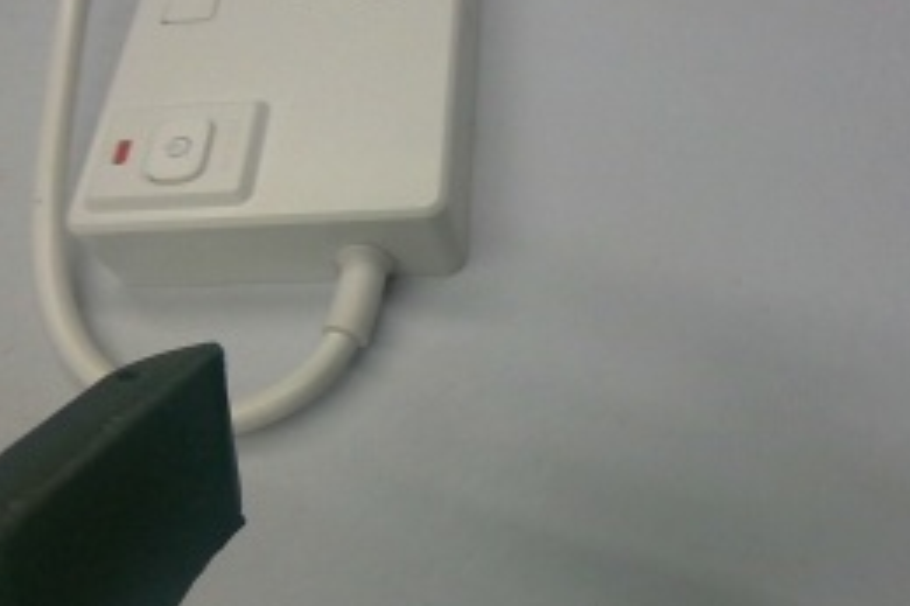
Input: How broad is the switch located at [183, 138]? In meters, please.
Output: 0.014 meters
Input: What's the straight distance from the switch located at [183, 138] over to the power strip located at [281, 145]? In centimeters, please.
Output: 2.3 centimeters
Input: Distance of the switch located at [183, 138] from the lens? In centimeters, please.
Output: 17.3 centimeters
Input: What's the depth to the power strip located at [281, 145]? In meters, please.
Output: 0.173 meters
